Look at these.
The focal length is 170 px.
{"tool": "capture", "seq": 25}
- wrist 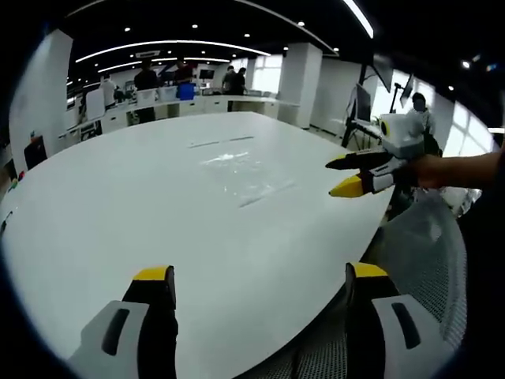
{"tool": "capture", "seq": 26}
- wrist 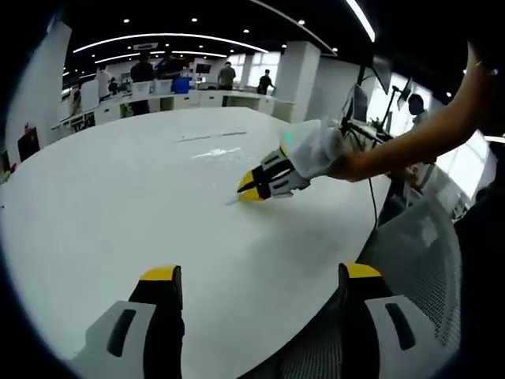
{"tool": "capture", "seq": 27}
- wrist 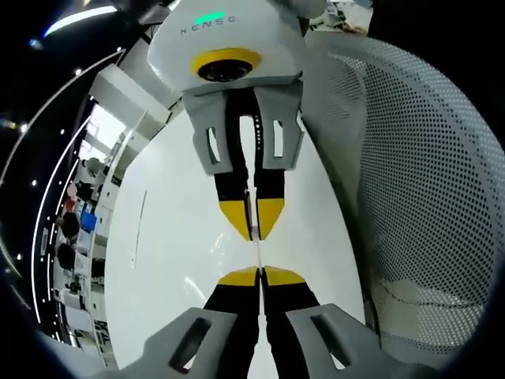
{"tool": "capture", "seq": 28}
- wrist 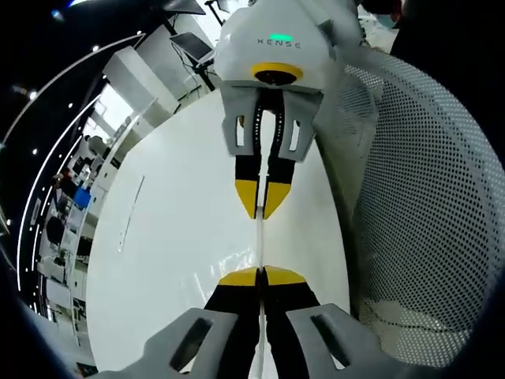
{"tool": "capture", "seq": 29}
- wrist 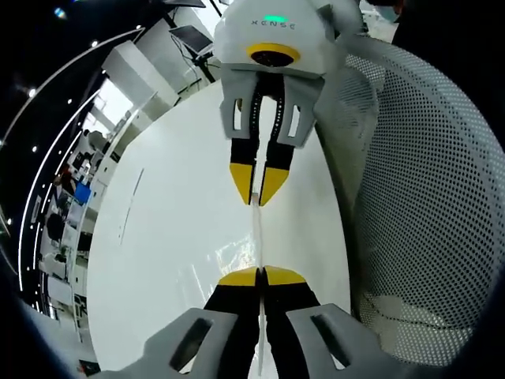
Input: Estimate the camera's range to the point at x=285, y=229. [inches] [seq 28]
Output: 8.7 inches
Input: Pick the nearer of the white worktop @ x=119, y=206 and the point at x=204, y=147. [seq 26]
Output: the white worktop @ x=119, y=206
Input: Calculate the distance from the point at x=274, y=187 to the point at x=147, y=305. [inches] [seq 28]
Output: 14.3 inches
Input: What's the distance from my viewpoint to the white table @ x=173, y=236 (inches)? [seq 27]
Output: 13.4 inches
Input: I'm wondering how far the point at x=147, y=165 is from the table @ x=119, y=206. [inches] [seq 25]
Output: 7.2 inches
